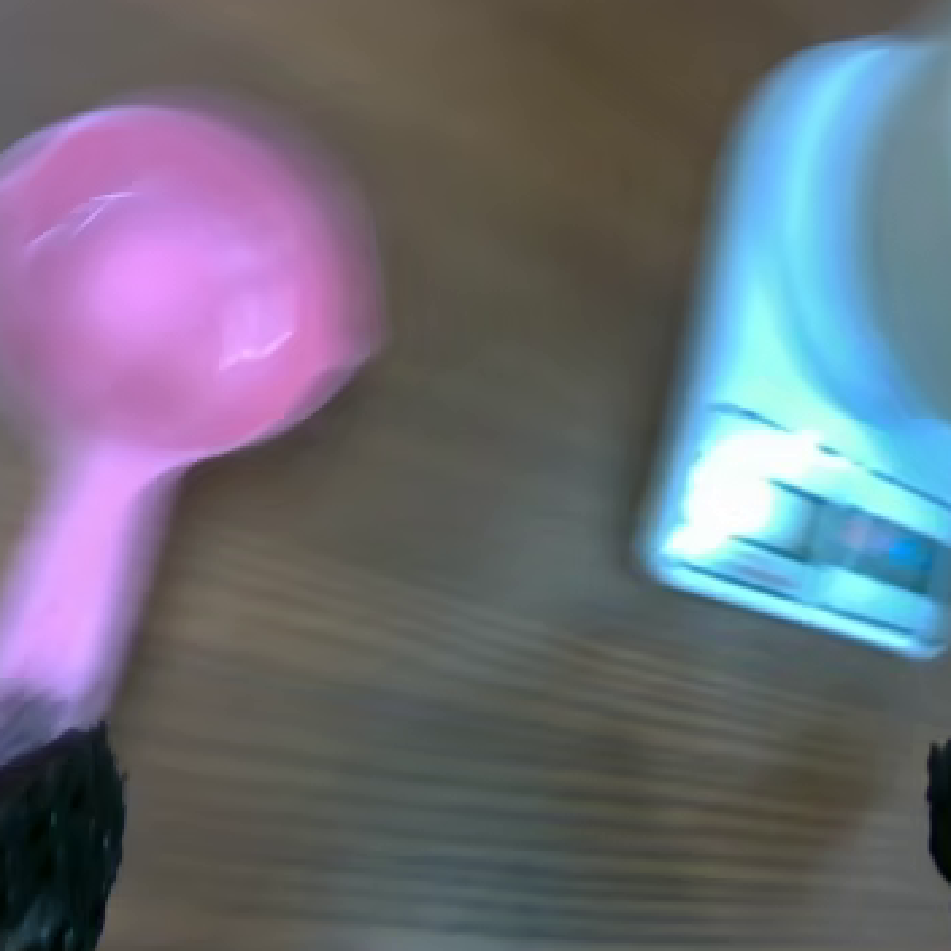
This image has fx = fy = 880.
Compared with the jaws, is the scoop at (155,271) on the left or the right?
Left.
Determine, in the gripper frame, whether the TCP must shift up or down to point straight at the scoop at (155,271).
Up.
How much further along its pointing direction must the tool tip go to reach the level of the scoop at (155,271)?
13.3 cm.
